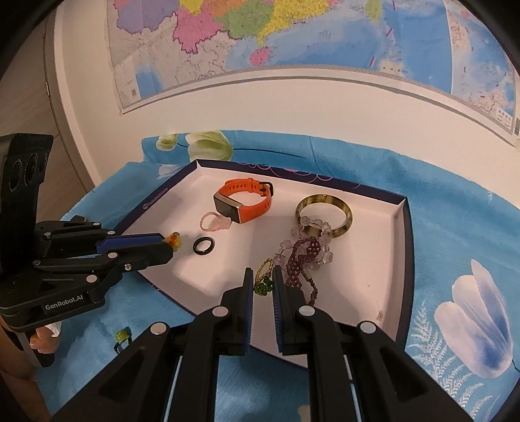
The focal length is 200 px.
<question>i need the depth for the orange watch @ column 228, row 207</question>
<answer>It's roughly 21.1cm from the lens.</answer>
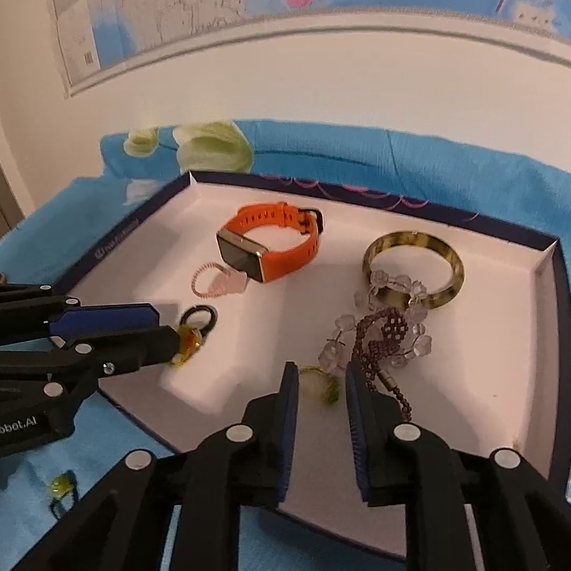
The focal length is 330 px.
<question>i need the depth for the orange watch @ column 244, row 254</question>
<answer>It's roughly 19.1cm from the lens.</answer>
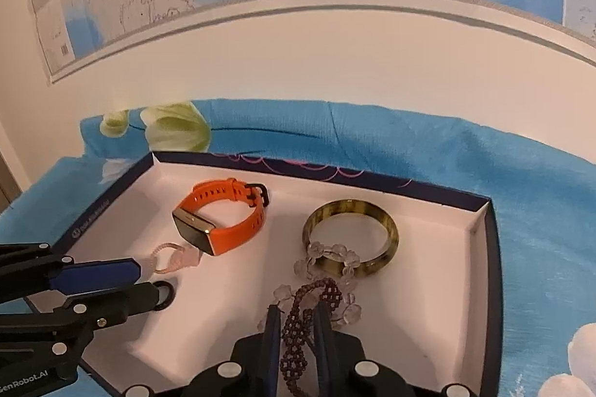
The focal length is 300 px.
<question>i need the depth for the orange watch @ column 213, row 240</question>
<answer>It's roughly 18.5cm from the lens.</answer>
